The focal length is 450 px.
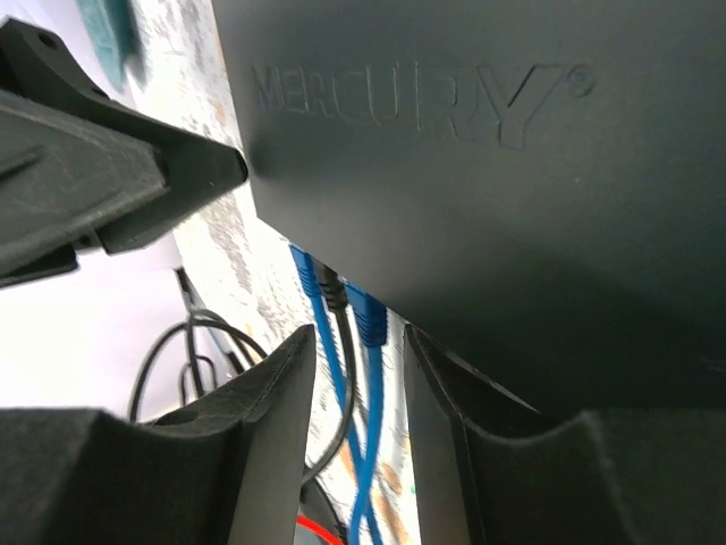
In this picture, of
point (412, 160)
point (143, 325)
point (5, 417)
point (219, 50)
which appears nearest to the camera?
point (5, 417)

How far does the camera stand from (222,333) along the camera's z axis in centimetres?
54.9

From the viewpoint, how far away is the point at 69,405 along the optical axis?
693mm

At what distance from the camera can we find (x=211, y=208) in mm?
360

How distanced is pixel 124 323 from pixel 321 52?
695mm

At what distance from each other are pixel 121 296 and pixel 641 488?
0.731 metres

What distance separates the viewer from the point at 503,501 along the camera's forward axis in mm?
54

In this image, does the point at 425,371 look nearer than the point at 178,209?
Yes

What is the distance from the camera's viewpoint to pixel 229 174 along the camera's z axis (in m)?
0.159

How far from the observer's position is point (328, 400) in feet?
0.869

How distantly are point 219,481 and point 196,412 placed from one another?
25mm

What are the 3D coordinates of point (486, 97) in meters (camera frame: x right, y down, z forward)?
(0.018, -0.026, 0.064)

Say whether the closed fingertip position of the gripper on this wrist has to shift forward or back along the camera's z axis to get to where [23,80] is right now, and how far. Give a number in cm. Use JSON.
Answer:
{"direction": "forward", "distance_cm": 2.6}

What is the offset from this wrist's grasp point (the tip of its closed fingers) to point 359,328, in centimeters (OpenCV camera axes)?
(0.0, -0.1, 0.6)

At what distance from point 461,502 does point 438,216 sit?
0.048 m

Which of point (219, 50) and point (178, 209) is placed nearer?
point (178, 209)

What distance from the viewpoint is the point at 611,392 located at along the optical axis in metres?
0.065

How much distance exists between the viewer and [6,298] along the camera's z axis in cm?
57.0

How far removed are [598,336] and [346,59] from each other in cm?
6.8

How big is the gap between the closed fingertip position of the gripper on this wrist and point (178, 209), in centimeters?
8.4

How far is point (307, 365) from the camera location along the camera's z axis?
0.411ft

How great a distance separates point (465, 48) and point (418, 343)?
77mm

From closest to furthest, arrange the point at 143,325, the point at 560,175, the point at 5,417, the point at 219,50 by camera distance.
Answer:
the point at 5,417 < the point at 560,175 < the point at 219,50 < the point at 143,325

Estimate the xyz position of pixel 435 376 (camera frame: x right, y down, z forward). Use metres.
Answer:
(0.016, 0.022, 0.097)

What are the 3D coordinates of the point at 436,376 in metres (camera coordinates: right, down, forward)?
(0.016, 0.022, 0.097)

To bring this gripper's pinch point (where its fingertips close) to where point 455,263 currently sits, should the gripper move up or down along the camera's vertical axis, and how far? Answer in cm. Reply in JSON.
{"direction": "up", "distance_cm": 2.2}

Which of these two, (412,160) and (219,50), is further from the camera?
(219,50)
